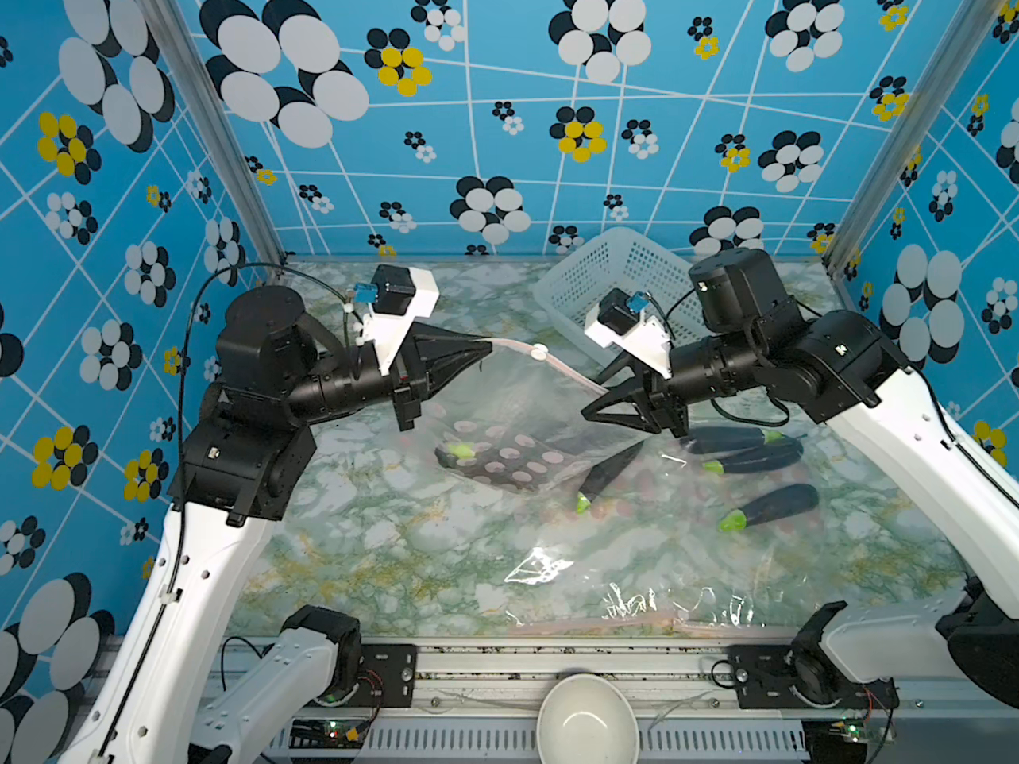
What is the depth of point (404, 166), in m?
1.097
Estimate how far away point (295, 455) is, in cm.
45.4
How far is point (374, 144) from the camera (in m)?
1.064
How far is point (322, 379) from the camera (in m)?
0.492
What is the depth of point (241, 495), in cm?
42.2
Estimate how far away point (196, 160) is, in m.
0.983
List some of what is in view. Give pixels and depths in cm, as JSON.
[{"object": "eggplant with green stem", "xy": [793, 498], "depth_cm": 88.9}, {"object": "clear pink-dotted zip bag", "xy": [775, 526], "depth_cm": 86.9}, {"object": "dark purple eggplant", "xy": [772, 458], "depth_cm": 91.0}]
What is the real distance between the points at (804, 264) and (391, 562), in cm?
98.9
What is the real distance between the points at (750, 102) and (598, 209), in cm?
33.7
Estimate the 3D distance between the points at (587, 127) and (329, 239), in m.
0.589
